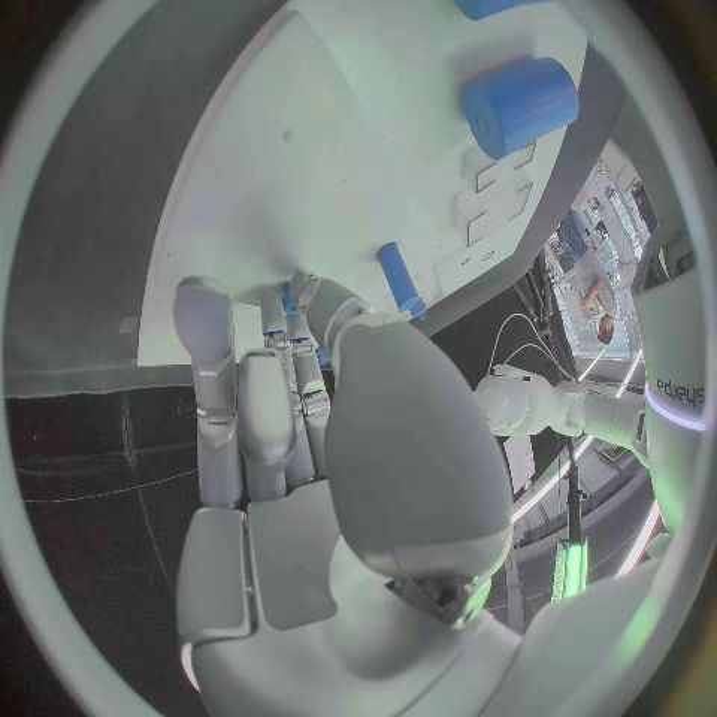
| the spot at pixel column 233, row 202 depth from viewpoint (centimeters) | 7.5 |
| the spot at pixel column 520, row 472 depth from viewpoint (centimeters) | 87.2 |
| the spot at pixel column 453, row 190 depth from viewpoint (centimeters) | 12.0 |
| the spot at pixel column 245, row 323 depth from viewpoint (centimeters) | 16.1 |
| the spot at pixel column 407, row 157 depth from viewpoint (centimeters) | 9.0 |
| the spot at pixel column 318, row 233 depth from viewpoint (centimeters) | 11.8 |
